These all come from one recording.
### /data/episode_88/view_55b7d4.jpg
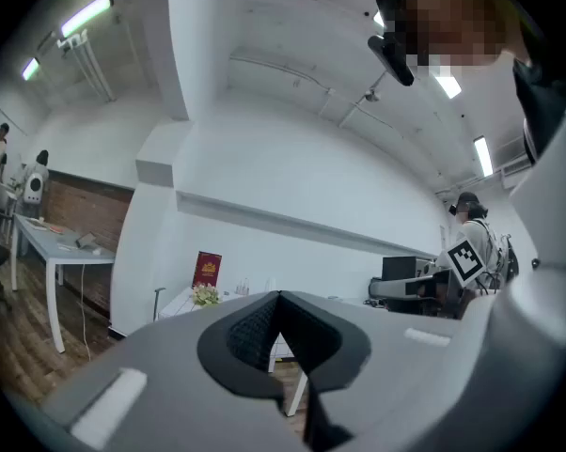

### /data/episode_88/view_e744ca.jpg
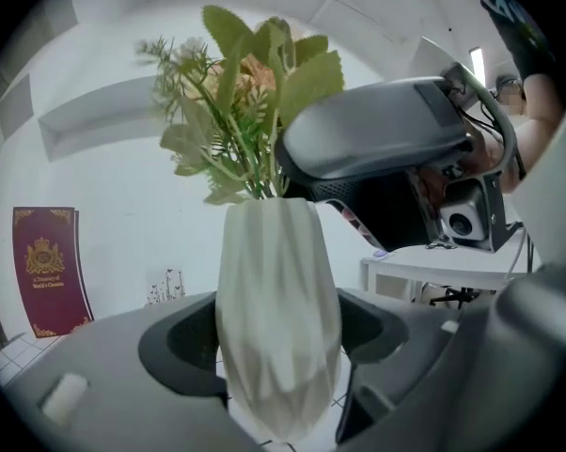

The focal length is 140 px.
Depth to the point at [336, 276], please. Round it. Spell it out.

Two feet.

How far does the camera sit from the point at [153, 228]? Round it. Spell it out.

One foot.

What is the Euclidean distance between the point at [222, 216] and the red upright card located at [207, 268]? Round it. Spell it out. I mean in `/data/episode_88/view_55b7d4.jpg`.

Two feet.

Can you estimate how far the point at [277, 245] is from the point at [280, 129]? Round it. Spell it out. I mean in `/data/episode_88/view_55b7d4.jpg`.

Four feet.

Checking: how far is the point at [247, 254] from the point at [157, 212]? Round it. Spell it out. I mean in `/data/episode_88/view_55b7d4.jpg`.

Three feet.

